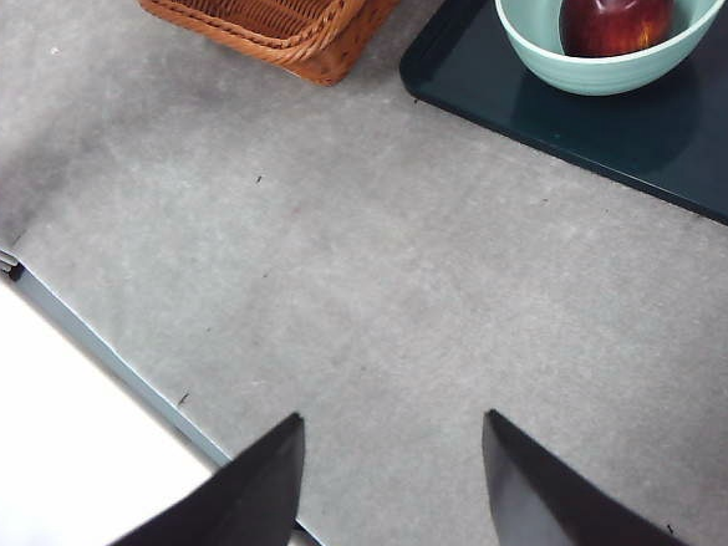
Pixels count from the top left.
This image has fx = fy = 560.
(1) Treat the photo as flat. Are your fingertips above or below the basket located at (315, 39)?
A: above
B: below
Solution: B
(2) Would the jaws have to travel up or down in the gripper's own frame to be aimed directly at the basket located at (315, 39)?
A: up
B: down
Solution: A
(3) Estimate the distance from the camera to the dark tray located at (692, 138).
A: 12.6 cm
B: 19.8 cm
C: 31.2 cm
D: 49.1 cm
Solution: C
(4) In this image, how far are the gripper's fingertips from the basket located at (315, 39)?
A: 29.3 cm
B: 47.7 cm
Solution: A
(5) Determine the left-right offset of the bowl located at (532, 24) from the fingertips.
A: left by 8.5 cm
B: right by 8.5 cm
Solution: B
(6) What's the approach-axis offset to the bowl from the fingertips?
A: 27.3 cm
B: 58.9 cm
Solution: A
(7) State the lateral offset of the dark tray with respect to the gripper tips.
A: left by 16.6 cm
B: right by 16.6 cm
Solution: B
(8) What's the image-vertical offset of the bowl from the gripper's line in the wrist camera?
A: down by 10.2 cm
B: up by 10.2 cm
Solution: B
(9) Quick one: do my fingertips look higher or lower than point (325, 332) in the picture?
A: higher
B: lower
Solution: B
